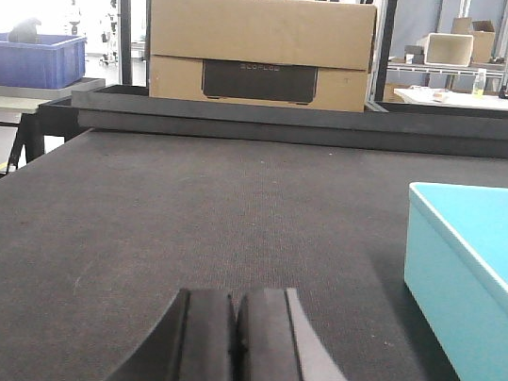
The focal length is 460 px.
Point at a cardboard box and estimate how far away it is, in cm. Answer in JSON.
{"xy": [260, 48], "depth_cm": 96.7}
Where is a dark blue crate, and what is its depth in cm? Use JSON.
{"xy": [24, 62], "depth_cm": 152.9}
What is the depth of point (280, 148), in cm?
95.9
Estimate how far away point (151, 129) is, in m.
1.012
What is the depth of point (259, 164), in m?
0.844
